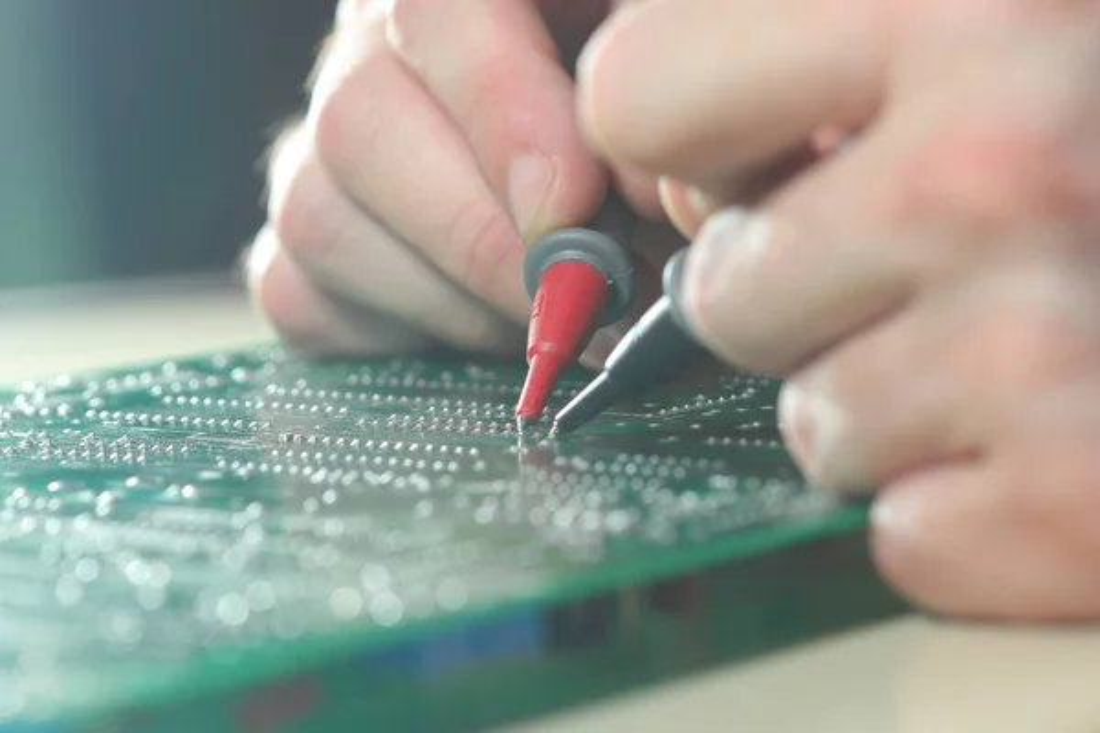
* **distance camera to the grey probe collar located at (591, 257) (m):** 0.32
* **the spot at pixel (1088, 261) depth (m):** 0.24
* **proximity winner the spot at pixel (1014, 391) vs the spot at pixel (334, 283):** spot at pixel (1014, 391)
* **depth to the spot at pixel (946, 255) (m):** 0.25
